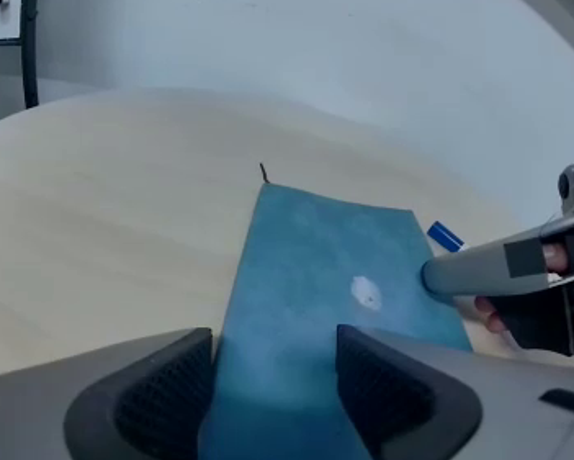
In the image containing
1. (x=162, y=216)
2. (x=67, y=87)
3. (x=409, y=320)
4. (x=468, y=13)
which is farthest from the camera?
(x=67, y=87)

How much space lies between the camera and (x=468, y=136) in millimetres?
698

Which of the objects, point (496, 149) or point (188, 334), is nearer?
point (188, 334)

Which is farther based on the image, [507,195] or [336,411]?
[507,195]

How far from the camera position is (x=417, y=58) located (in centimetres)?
58.4

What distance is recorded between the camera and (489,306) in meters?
0.146

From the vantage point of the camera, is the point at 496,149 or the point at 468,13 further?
the point at 496,149

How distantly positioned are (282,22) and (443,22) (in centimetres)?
48.0

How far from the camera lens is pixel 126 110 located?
1.078 feet

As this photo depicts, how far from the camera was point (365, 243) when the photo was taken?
0.635ft

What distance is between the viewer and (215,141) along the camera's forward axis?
30.3 cm

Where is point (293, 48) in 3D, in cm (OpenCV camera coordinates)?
(2.3, -52.6, 60.9)

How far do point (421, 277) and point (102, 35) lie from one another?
3.610ft

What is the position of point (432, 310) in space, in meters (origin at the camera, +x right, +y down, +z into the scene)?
(0.102, 0.057, 0.157)

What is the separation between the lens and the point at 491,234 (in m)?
0.327

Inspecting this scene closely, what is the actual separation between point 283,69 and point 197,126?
0.467 m

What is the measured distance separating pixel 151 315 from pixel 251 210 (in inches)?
4.54

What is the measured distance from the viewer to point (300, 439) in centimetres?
8.9

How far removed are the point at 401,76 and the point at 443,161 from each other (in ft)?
1.089

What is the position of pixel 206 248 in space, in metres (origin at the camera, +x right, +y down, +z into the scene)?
(-0.053, 0.012, 0.159)

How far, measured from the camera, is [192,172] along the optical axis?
0.228 metres

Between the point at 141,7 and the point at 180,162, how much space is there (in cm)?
78.1

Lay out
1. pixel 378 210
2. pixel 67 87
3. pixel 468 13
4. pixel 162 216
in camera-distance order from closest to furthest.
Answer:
pixel 162 216 < pixel 378 210 < pixel 468 13 < pixel 67 87
